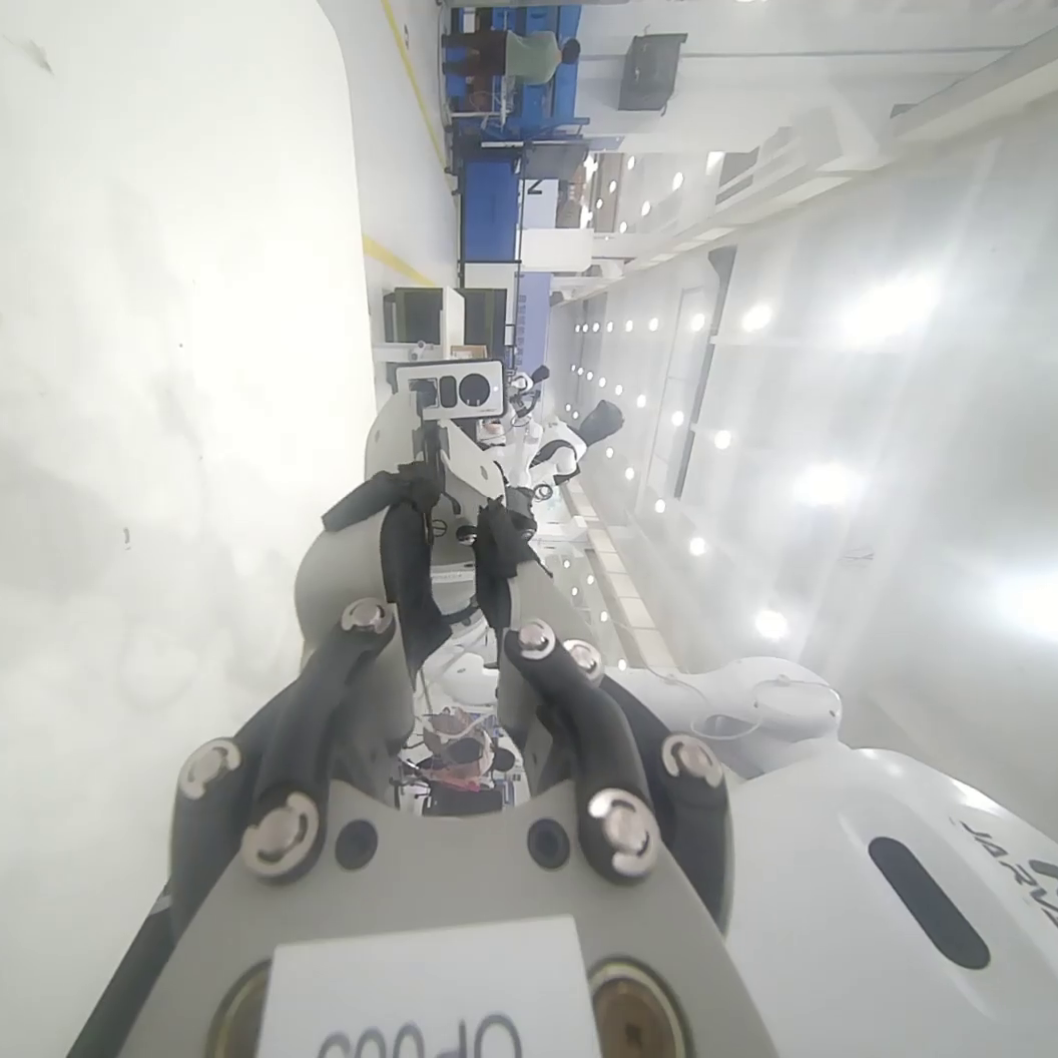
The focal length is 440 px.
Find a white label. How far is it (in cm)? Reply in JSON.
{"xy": [500, 990], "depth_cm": 4.6}
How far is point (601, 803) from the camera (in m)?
0.062
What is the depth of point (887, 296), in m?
3.864
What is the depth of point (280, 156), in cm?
38.9
